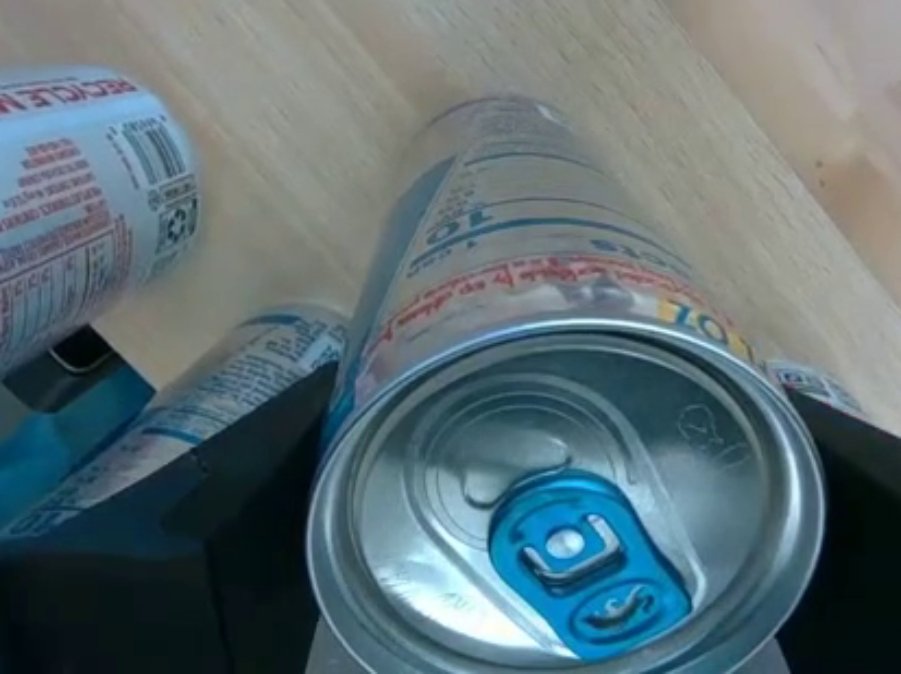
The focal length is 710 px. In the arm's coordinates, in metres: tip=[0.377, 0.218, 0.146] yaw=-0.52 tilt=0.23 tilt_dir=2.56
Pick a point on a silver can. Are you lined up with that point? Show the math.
Silver can: at (566, 522)
Going straight down, the gripper lands at: (541, 402)
Error right in the picture ≈ 0.008 m
Error up in the picture ≈ 0.009 m, ignoring height (the point only appears below the landing spot because of the viewpoint)
Picture right, in the arm's axes = (cos(yaw), sin(yaw)) = (cos(-0.52), sin(-0.52)) = (0.868, -0.497)
Picture up, in the arm's axes = (-sin(yaw), cos(yaw)) = (0.497, 0.868)
Move = error right · picture right + error up · picture up = 0.008 · (0.868, -0.497) + 0.009 · (0.497, 0.868) = (0.011, 0.004) m
Target = tip + move = (0.377, 0.218) + (0.011, 0.004) = (0.388, 0.222) m
Length of the move = √(0.011² + 0.004²) = 0.012 m
Lined up (within 0.02 m)? 0.012 < 0.02, so yes
